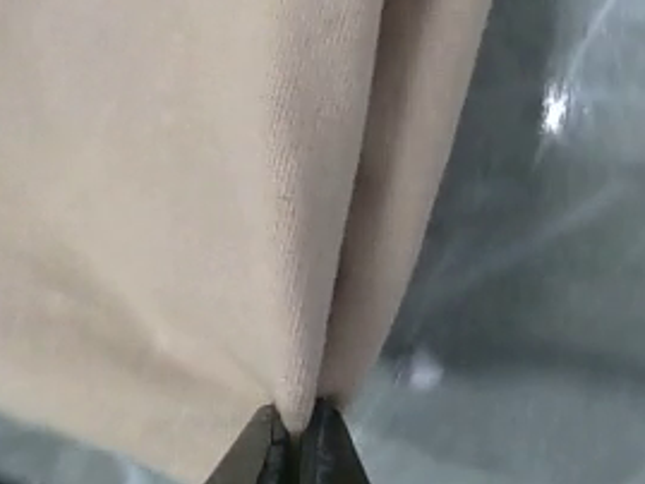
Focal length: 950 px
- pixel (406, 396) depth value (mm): 195
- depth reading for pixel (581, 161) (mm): 162
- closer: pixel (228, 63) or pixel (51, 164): pixel (228, 63)
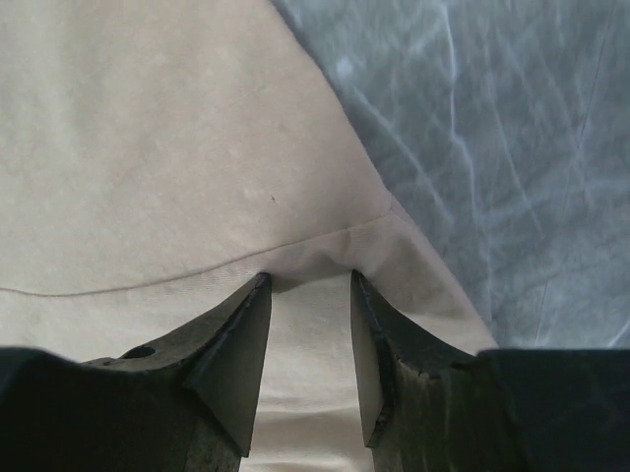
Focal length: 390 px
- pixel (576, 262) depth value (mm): 138
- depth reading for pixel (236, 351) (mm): 94
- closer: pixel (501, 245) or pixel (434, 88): pixel (434, 88)
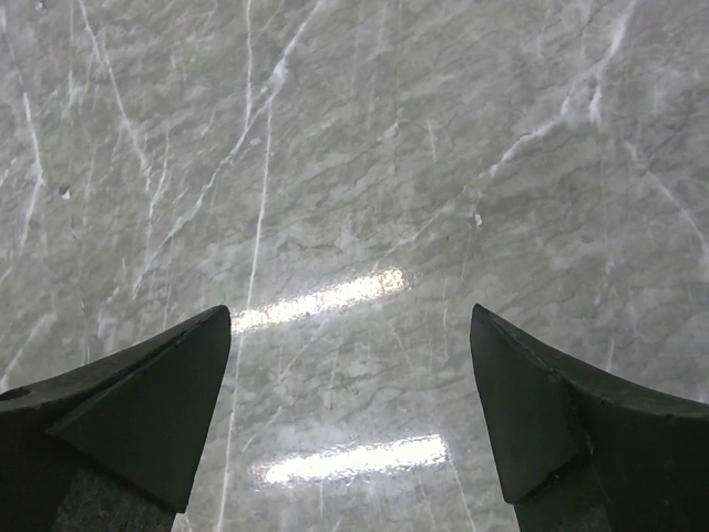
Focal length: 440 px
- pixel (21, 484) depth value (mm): 62
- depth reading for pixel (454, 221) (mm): 271
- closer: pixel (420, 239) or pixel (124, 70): pixel (420, 239)
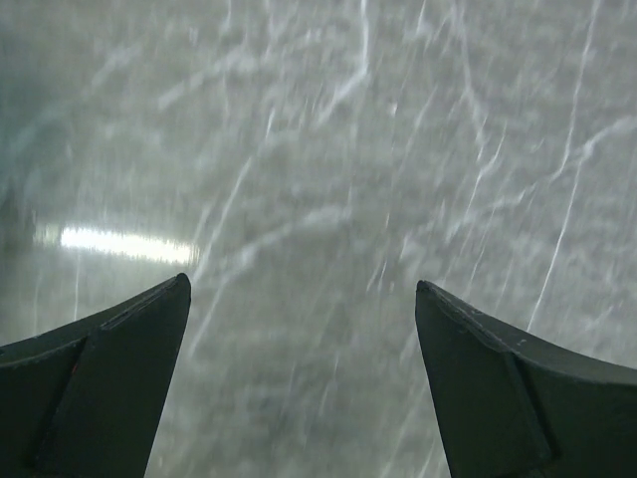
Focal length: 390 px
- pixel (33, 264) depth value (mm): 251
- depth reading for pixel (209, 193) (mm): 291
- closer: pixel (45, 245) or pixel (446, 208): pixel (45, 245)
